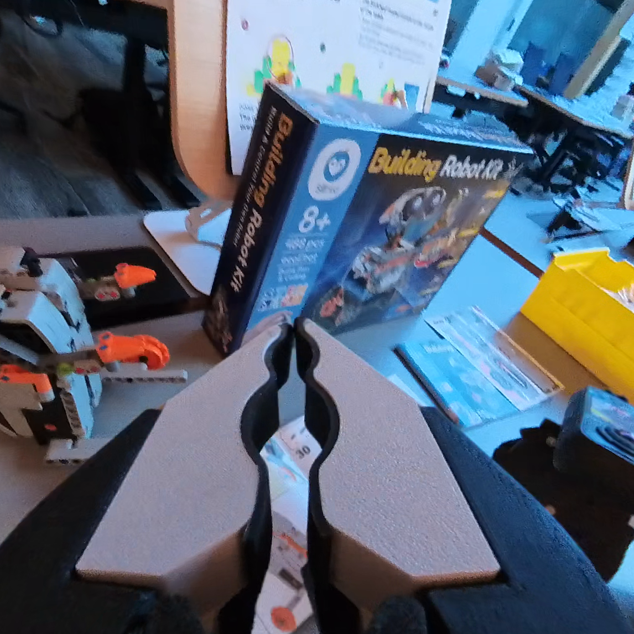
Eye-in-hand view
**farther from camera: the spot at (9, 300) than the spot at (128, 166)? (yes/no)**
No

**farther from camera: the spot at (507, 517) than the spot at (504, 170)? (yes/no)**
No

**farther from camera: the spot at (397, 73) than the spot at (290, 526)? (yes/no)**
Yes

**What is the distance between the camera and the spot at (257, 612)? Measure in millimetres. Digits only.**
255

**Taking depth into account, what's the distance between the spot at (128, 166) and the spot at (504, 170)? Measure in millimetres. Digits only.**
1845

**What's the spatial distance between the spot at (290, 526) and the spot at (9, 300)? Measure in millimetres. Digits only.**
221

